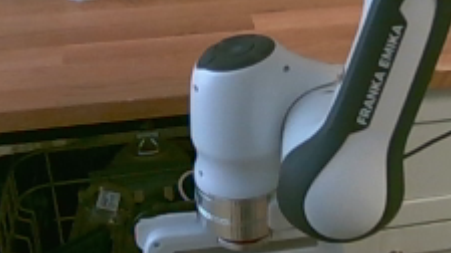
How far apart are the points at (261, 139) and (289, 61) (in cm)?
7.2
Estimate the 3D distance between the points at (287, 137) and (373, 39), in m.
0.13
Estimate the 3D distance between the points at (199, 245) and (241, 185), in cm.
9.5
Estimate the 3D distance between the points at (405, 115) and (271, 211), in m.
0.19
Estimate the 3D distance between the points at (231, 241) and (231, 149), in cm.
11.0
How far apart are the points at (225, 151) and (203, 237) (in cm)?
11.2
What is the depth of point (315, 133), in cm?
62.7
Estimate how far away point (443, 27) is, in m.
0.59
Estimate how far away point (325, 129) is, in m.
0.61
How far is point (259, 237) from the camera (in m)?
0.76
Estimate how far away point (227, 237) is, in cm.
73.5
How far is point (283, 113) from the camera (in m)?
0.71
